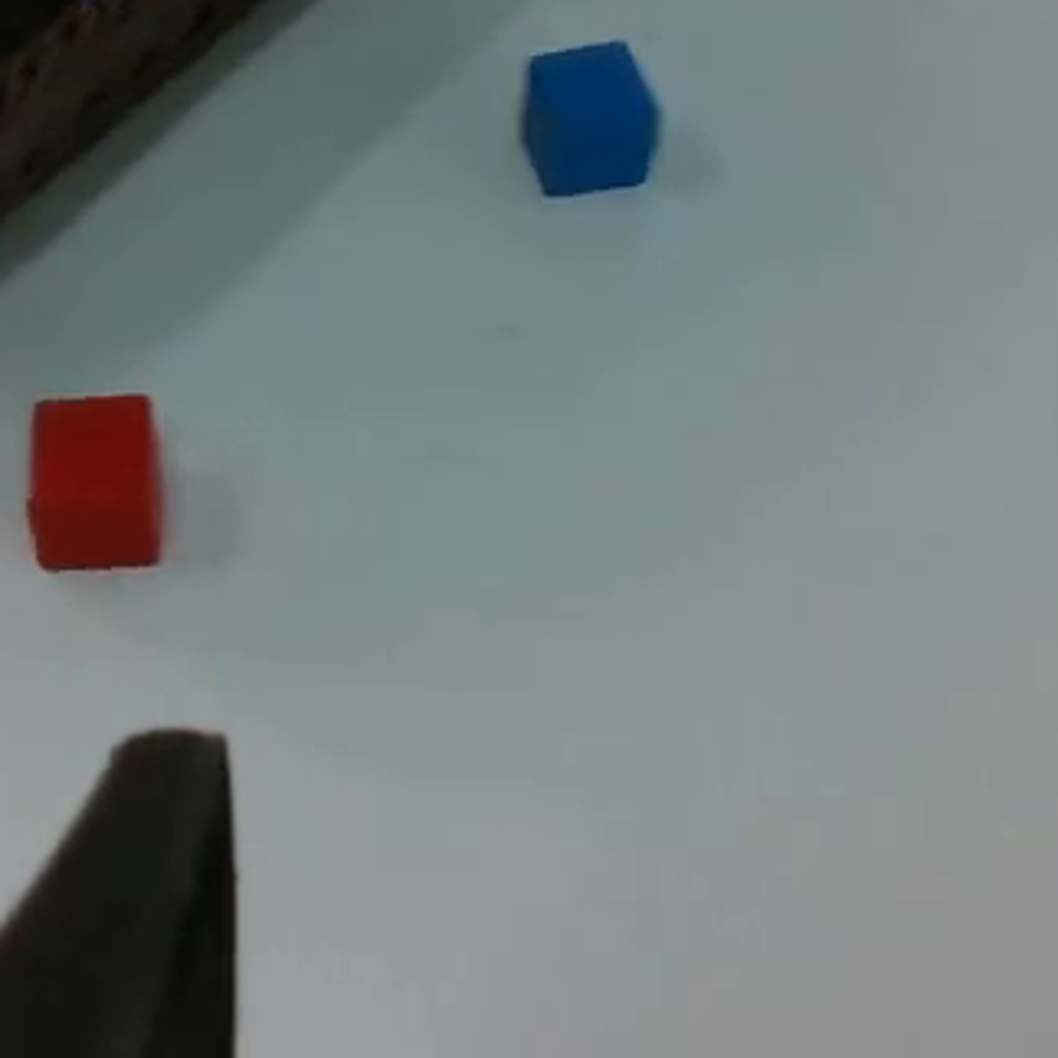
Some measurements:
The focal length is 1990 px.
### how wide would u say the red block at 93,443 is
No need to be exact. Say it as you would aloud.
One inch

